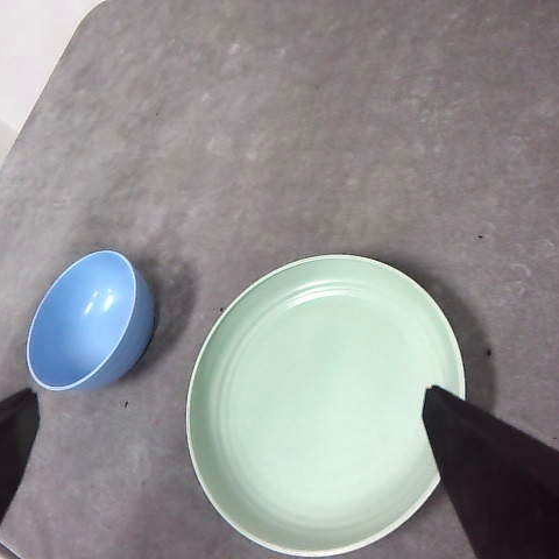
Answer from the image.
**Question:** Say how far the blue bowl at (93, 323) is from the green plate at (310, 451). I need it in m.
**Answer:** 0.269

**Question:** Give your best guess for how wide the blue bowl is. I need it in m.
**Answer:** 0.129

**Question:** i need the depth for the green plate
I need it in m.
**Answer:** 0.355

